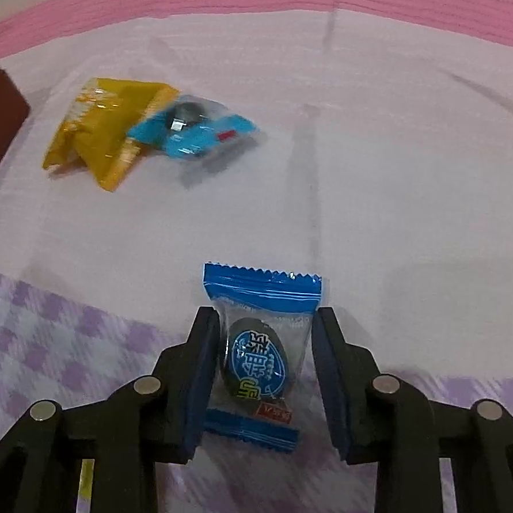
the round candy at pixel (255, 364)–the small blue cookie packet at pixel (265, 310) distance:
18 millimetres
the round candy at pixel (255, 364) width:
18 millimetres
